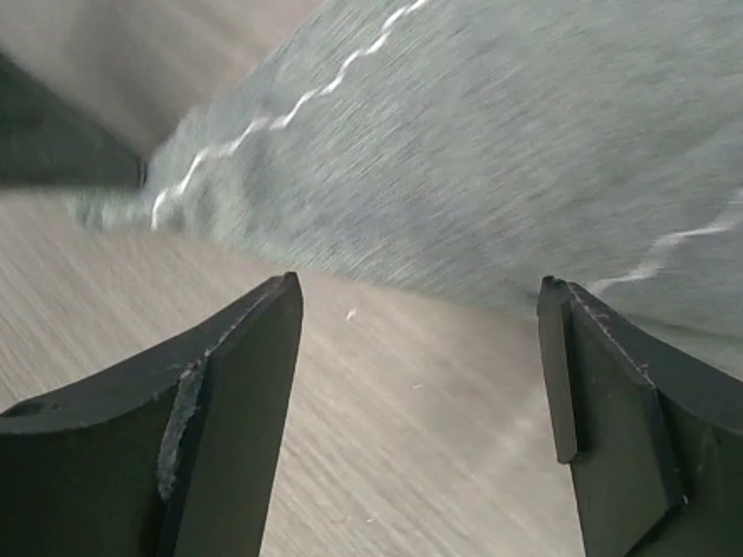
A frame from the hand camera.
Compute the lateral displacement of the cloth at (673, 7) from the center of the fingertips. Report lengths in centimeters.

Right by 7.5 cm

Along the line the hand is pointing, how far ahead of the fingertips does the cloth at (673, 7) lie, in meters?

0.095 m

